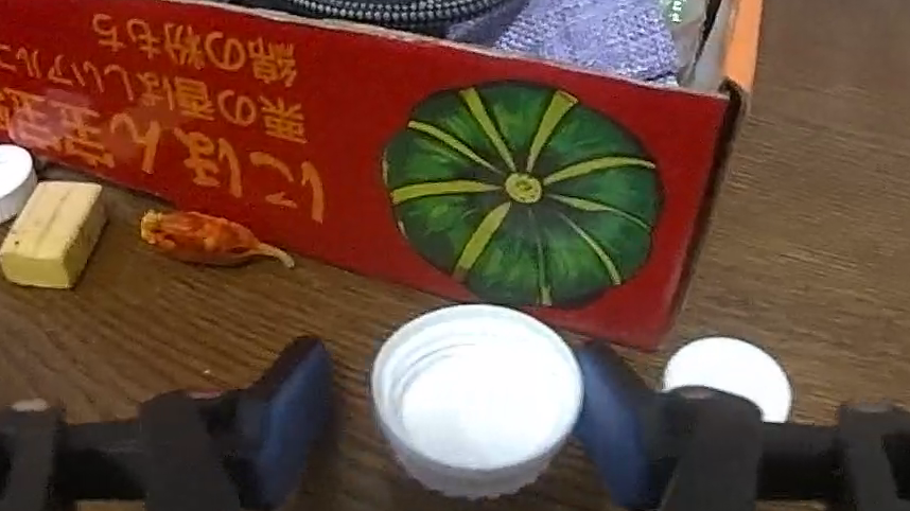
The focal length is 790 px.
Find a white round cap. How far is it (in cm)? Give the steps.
Position in the image: (472, 386)
Opposite edges: (372, 401), (581, 401)
Span in pixels = 581 - 372 = 209 px
True span ≈ 3.5 cm
Distance = focal length * true span / span in pixels = 790 * 3.5 / 209 = 13.2 cm
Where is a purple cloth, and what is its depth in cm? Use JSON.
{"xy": [591, 13], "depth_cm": 20.9}
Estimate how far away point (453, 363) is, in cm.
13.3
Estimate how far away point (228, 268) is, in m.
0.196
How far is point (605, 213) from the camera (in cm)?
15.5
